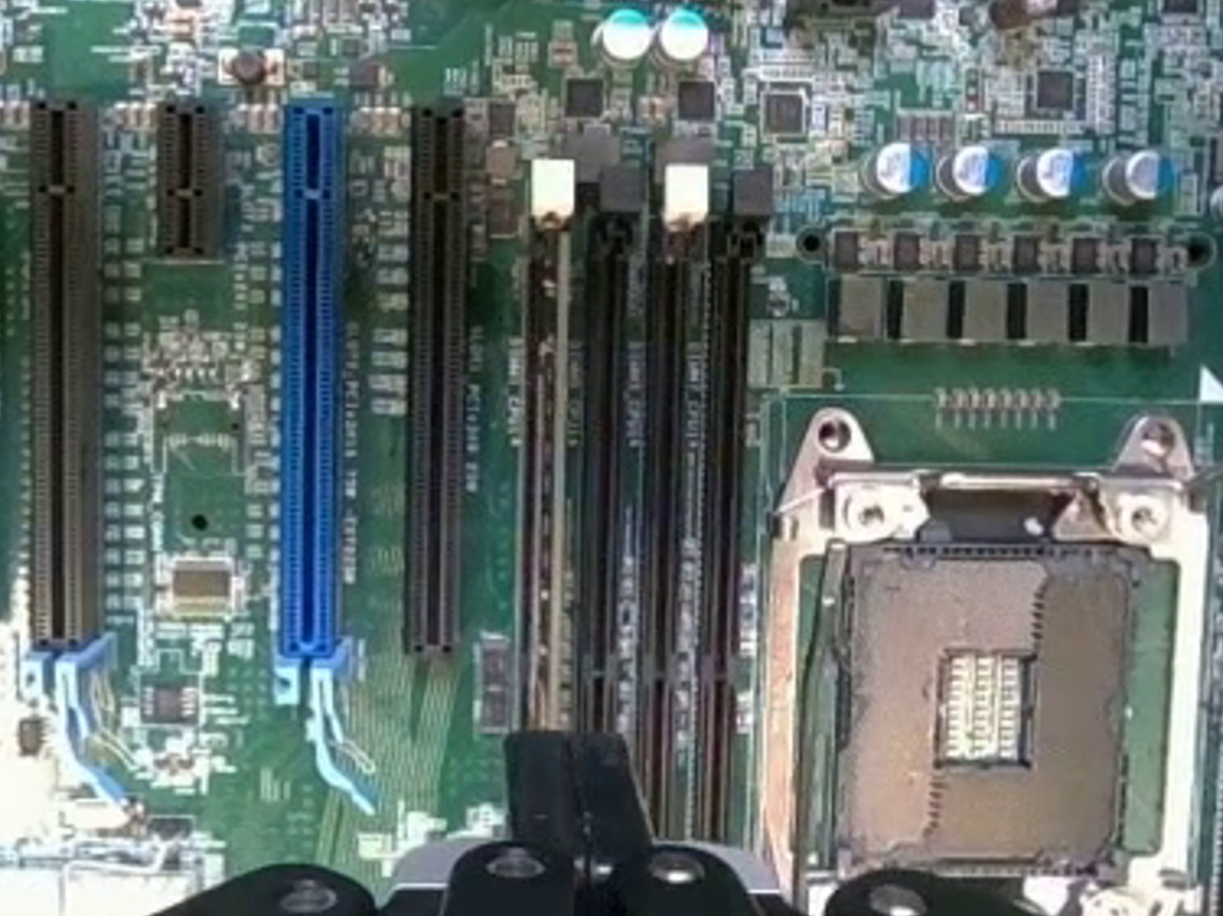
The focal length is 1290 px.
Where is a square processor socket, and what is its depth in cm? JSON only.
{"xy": [986, 679], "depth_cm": 21.9}
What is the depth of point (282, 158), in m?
0.208
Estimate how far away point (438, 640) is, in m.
0.215
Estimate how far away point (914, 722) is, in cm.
21.9
